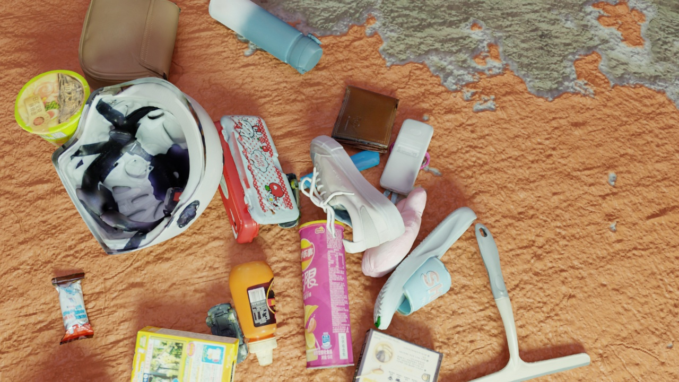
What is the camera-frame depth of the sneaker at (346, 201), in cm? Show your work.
Opposite edges: (312, 140), (399, 237)
Physical size parallel to the image plane ≈ 19.3 cm
Size in the image = √((399 − 312)² + (237 − 140)²) = 130 px
Focal length ≈ 490 px
Depth = focal length × physical size / size in the image = 490 × 19.3 / 130 = 72.7 cm
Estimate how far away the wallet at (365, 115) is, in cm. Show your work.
Opposite edges: (338, 113), (392, 128)
Physical size parallel to the image plane ≈ 9.8 cm
Size in the image = √((392 − 338)² + (128 − 113)²) = 56 px
Depth = focal length × physical size / size in the image = 490 × 9.8 / 56 = 85.8 cm
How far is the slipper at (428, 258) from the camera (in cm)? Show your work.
Opposite edges: (476, 217), (374, 320)
Physical size parallel to the image plane ≈ 22.0 cm
Size in the image = √((476 − 374)² + (320 − 217)²) = 145 px
Depth = focal length × physical size / size in the image = 490 × 22.0 / 145 = 74.3 cm
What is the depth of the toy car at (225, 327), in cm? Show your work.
Opposite edges: (215, 305), (242, 361)
Physical size parallel to the image plane ≈ 9.1 cm
Size in the image = √((242 − 215)² + (361 − 305)²) = 62 px
Depth = focal length × physical size / size in the image = 490 × 9.1 / 62 = 71.9 cm
